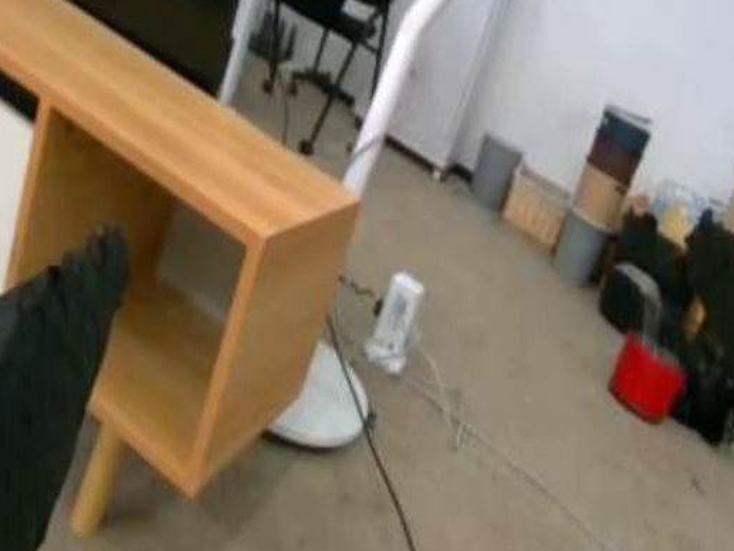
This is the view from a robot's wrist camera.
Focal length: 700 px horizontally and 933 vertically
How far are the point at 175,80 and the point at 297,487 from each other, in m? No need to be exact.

0.5

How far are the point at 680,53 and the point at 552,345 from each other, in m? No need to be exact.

1.9

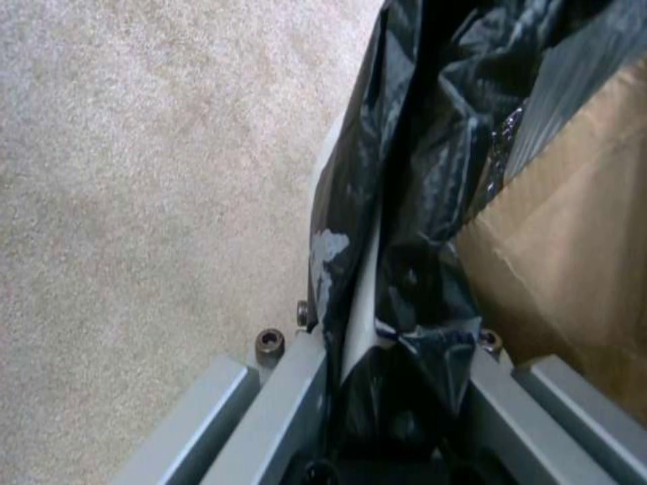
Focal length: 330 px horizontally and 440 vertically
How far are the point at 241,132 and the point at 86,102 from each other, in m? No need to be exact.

0.2

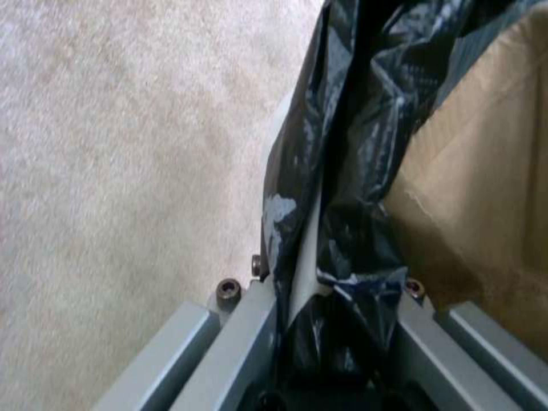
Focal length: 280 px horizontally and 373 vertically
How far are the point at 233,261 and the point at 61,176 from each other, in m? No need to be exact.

0.3

